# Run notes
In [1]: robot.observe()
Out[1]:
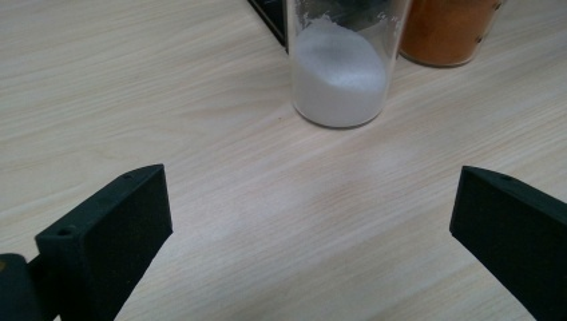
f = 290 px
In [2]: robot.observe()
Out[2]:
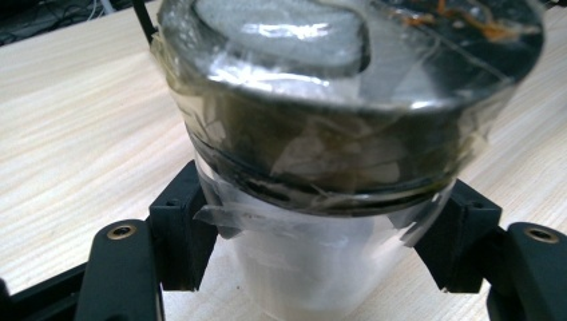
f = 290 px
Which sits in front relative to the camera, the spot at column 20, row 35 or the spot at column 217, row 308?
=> spot at column 217, row 308
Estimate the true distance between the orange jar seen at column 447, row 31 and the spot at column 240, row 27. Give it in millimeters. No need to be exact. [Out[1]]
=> 204
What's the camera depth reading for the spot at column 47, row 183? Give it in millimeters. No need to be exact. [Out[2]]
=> 201
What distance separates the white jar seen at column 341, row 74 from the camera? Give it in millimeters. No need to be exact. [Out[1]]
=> 194
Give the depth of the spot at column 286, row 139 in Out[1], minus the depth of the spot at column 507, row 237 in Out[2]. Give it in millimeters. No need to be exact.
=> 153
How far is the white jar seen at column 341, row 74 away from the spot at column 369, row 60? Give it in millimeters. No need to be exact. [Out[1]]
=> 20
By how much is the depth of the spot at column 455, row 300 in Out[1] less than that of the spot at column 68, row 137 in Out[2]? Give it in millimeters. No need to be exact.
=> 78
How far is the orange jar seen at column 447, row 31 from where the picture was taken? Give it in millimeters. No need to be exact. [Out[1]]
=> 239
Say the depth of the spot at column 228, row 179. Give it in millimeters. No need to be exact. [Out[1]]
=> 200
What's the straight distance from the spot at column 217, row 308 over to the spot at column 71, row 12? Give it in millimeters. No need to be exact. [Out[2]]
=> 2103
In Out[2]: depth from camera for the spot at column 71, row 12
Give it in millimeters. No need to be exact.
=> 1638
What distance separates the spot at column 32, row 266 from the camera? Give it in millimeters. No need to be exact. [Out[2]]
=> 169
